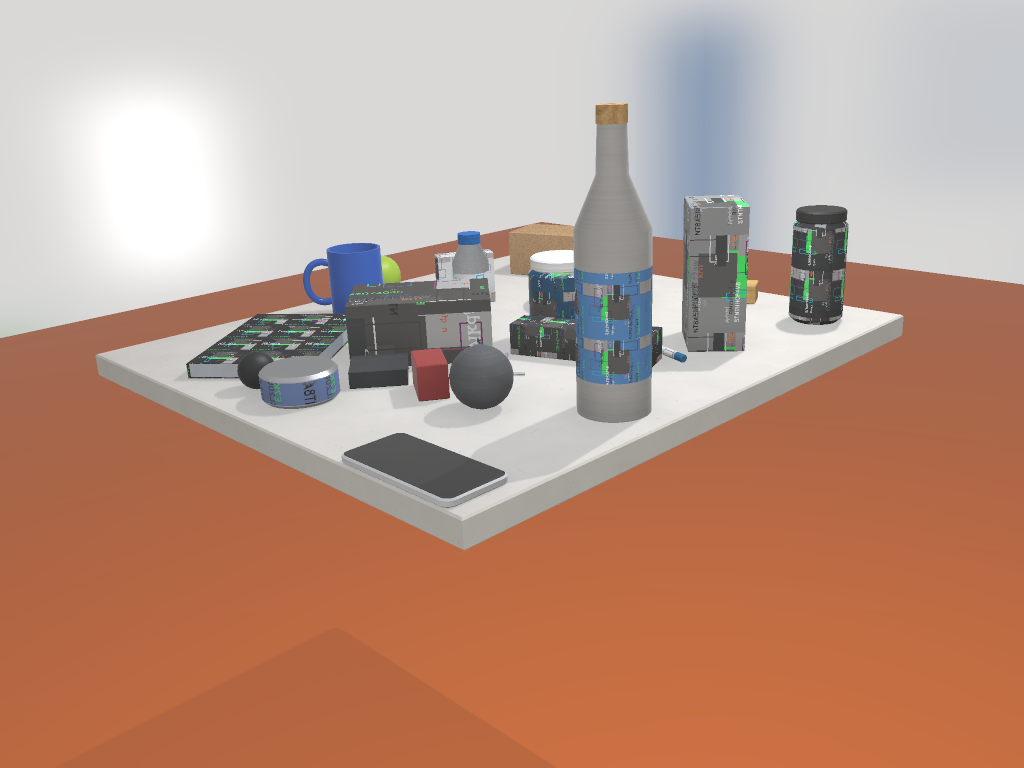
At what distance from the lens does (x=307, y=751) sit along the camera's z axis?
6.381 feet

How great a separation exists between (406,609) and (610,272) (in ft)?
5.47

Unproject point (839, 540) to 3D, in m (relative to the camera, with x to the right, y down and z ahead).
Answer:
(0.879, 0.420, 2.659)

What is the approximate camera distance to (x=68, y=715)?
2.08 meters

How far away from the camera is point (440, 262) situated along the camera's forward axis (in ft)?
4.64

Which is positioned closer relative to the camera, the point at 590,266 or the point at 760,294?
the point at 590,266

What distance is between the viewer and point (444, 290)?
1204 millimetres

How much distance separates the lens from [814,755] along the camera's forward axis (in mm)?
1876

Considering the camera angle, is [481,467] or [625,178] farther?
[625,178]

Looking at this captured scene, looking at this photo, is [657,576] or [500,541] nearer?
[657,576]

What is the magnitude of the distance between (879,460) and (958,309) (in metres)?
1.98

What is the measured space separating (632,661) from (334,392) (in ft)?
4.41

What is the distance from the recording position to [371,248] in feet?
4.63

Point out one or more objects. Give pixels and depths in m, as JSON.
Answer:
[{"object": "ball", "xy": [252, 368], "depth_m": 1.095}, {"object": "box", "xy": [378, 370], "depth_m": 1.103}]

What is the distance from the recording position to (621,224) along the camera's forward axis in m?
0.92

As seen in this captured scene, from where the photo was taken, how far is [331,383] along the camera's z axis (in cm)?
106.4

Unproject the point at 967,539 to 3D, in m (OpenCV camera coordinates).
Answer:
(1.211, 0.414, 2.636)

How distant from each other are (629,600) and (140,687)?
3.724 ft
